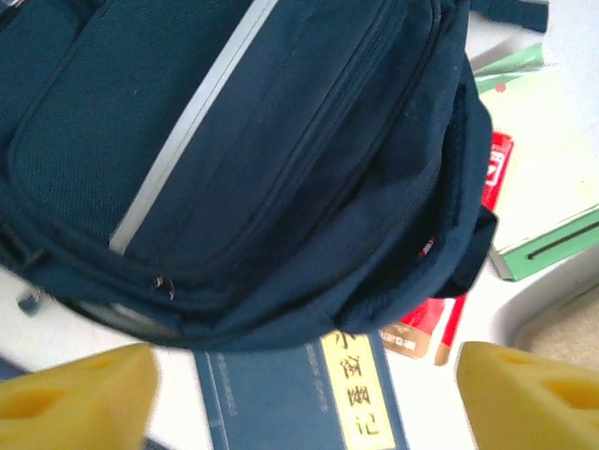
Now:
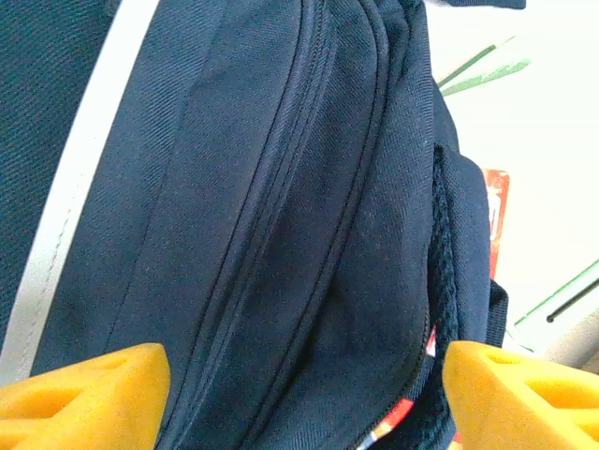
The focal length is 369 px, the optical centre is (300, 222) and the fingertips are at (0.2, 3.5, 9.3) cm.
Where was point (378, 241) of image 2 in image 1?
[416, 115]
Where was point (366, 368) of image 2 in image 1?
[394, 186]
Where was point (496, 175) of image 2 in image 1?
[504, 138]
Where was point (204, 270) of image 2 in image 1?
[298, 123]
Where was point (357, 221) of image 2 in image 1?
[404, 111]
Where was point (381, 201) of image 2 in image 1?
[422, 94]
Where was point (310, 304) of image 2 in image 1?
[363, 159]
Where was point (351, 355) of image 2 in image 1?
[385, 185]
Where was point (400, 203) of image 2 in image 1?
[434, 95]
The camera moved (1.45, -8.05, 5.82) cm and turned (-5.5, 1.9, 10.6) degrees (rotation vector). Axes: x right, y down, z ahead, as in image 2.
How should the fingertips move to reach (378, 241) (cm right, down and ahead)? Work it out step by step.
Match in image 1: (416, 115)
Lens distortion: small
Without the rotation = (416, 115) rotated by (5.5, -1.9, -10.6) degrees = (381, 58)
Disparity in y = 58 - 241 = -183 px
Pixels from centre = 58 - 222 = -164 px
Depth = (focal length * move down - pixels from centre * move ahead) / disparity = (369 * (-8.05) - (-164) * 5.82) / (-183) = (-2970.45 - (-954.48)) / (-183) = -2015.97 / (-183) = 11.0 cm
Right of the camera = (x - centre x) * depth / focal length = (378 - 300) * 11.0 / 369 = 2.3 cm
Down from the camera = (y - centre y) * depth / focal length = (241 - 222) * 11.0 / 369 = 0.6 cm
Offset = (right, down, depth) - fingertips = (2.3, 0.6, 11.0) - (0.2, 3.5, 9.3) = (2.1, -2.9, 1.7) cm
If I closed now, would that point be between the fingertips? no
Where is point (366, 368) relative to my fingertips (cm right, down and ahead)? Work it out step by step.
Match in image 1: (394, 186)
Lens distortion: small
Without the rotation = (394, 186) rotated by (5.5, -1.9, -10.6) degrees = (371, 135)
Disparity in y = 135 - 368 = -233 px
Pixels from centre = 135 - 222 = -87 px
Depth = (focal length * move down - pixels from centre * move ahead) / disparity = (369 * (-8.05) - (-87) * 5.82) / (-233) = (-2970.45 - (-506.34)) / (-233) = -2464.11 / (-233) = 10.6 cm
Right of the camera = (x - centre x) * depth / focal length = (366 - 300) * 10.6 / 369 = 1.9 cm
Down from the camera = (y - centre y) * depth / focal length = (368 - 222) * 10.6 / 369 = 4.2 cm
Offset = (right, down, depth) - fingertips = (1.9, 4.2, 10.6) - (0.2, 3.5, 9.3) = (1.7, 0.7, 1.3) cm
If I closed now, would that point be between the fingertips? maybe
